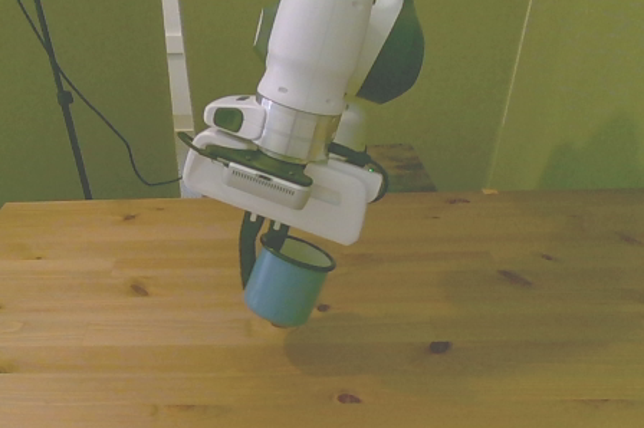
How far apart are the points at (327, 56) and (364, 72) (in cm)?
10.0
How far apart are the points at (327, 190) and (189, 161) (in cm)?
14.8
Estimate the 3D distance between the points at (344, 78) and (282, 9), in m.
0.08
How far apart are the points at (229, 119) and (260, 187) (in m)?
0.08
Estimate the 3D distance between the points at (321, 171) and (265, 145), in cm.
6.3
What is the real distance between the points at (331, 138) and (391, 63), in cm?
10.6
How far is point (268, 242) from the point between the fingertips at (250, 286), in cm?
6.7
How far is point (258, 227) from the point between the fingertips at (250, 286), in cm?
8.0
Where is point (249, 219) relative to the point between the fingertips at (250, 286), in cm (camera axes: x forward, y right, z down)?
-4.2, -0.1, -7.7
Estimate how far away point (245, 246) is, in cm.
62.7
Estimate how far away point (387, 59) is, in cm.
58.1
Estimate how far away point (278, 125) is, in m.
0.53
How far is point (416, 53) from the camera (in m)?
0.58
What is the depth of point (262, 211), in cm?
60.0
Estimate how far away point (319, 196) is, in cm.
57.4
